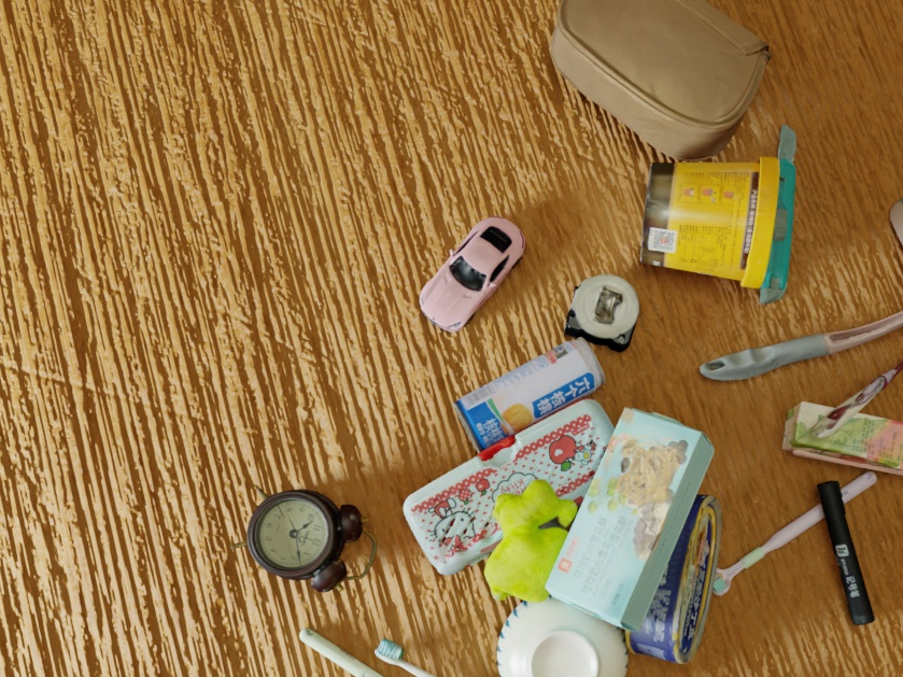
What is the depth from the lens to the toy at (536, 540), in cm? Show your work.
Edges: (541, 479), (501, 599)
Real size across the view ≈ 10.9 cm
Apparent size = √((541 − 501)² + (599 − 479)²) = 126 px
Focal length ≈ 990 px
Depth = focal length × real size ÷ apparent size = 990 × 10.9 ÷ 126 = 85.6 cm
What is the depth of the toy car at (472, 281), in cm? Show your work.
Edges: (514, 223), (431, 322)
Real size across the view ≈ 12.2 cm
Apparent size = √((514 − 431)² + (322 − 223)²) = 129 px
Depth = focal length × real size ÷ apparent size = 990 × 12.2 ÷ 129 = 93.6 cm
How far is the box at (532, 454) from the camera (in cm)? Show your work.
Edges: (416, 542), (612, 427)
Real size across the view ≈ 20.2 cm
Apparent size = √((612 − 416)² + (542 − 427)²) = 227 px
Depth = focal length × real size ÷ apparent size = 990 × 20.2 ÷ 227 = 88.1 cm
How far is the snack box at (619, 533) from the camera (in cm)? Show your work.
Edges: (675, 420), (590, 615)
Real size across the view ≈ 17.8 cm
Apparent size = √((675 − 590)² + (615 − 420)²) = 213 px
Depth = focal length × real size ÷ apparent size = 990 × 17.8 ÷ 213 = 82.7 cm
